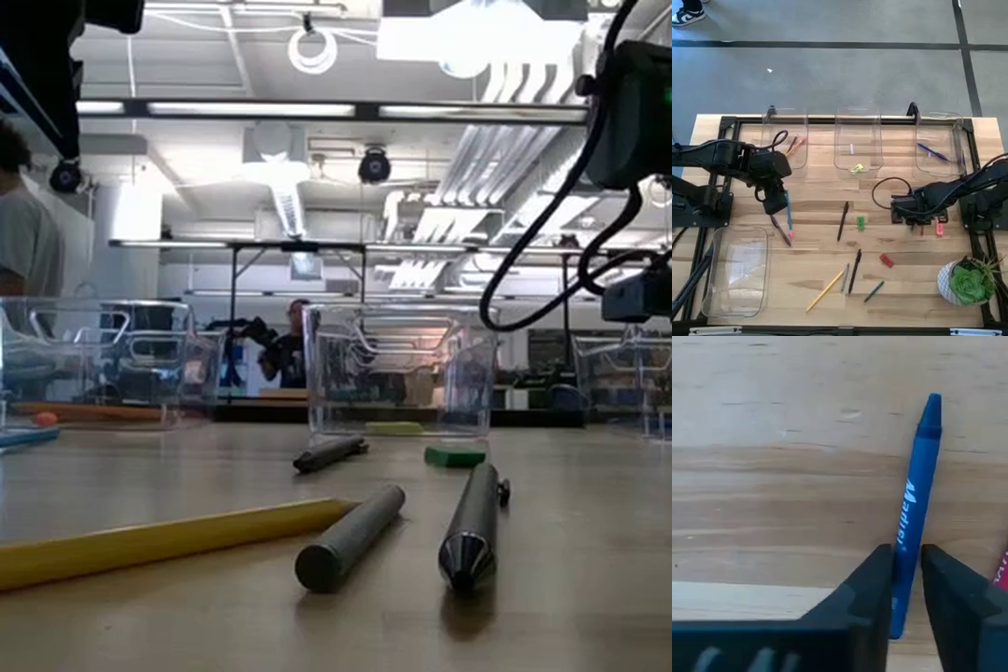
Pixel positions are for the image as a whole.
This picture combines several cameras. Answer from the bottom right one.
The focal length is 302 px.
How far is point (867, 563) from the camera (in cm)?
8.7
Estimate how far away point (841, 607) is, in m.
0.062
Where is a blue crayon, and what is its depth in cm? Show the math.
Pixel: (912, 509)
Edge pixels: (889, 637), (936, 392)
Apparent span = √((936 - 889)² + (637 - 392)²) = 249 px
True span ≈ 8.4 cm
Distance = focal length × true span / apparent span = 302 × 8.4 / 249 = 10.2 cm
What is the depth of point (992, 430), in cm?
9.4
